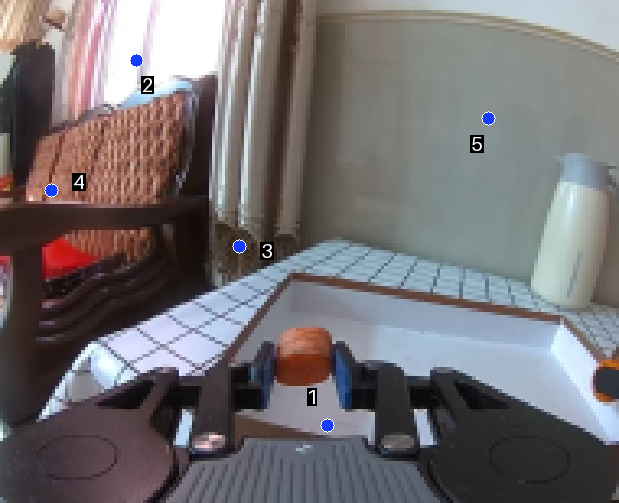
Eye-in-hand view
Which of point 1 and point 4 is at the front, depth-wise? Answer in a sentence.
Point 1 is closer.
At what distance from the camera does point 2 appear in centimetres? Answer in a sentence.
Point 2 sits about 109.4 centimetres away.
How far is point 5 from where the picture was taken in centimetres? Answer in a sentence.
It's roughly 52.5 centimetres from the lens.
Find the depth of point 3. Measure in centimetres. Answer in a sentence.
The depth is 65.9 centimetres.
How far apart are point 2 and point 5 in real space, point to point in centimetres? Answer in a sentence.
My estimate is 138.8 centimetres.
